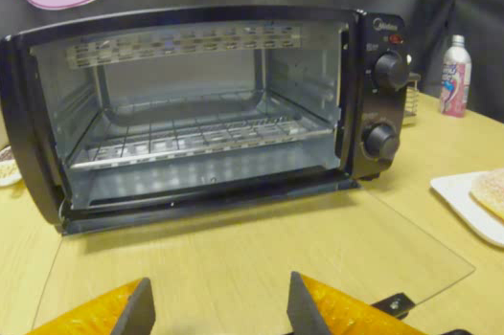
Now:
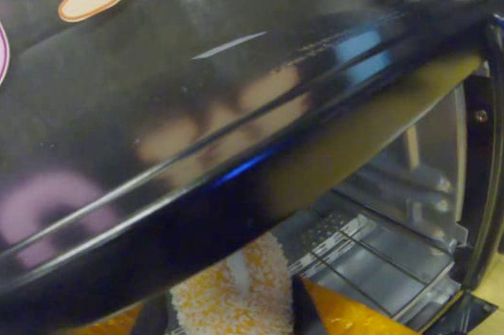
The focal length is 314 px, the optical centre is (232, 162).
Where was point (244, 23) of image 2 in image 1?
hidden
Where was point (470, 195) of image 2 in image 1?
[341, 91]
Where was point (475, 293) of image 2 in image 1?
[348, 175]
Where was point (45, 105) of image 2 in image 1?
hidden
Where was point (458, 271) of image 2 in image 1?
[336, 147]
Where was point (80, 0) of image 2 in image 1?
out of view
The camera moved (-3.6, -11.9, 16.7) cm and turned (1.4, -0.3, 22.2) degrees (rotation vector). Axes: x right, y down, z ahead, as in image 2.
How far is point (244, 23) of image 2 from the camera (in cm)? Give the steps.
Match in image 1: hidden, so can't triangulate
Depth ≈ 51.4 cm
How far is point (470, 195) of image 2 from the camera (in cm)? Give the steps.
Match in image 1: (341, 91)
Lens distortion: too large to triangulate
Depth ≈ 10.7 cm
